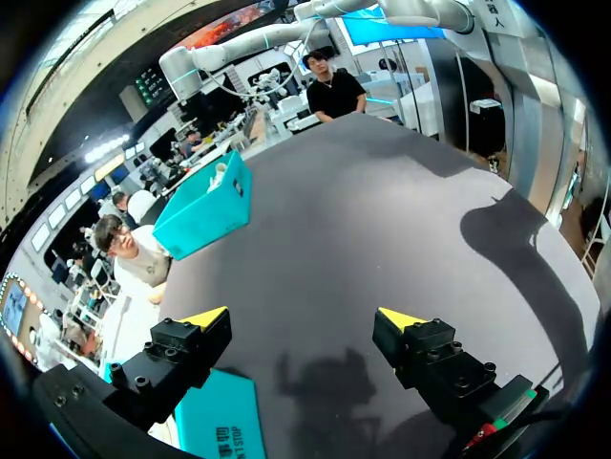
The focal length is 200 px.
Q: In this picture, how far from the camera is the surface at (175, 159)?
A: 4543 mm.
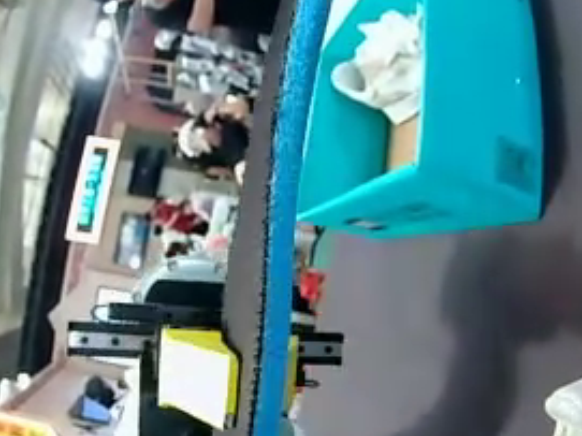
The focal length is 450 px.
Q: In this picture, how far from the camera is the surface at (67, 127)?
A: 6691 mm.
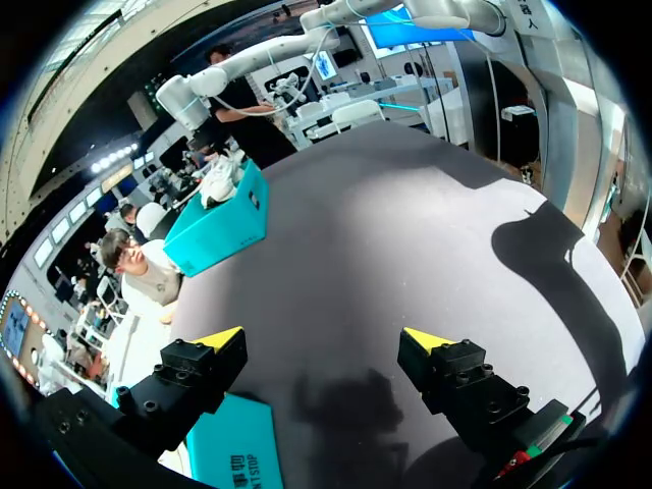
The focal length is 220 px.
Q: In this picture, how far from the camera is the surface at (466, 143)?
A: 1600 mm.
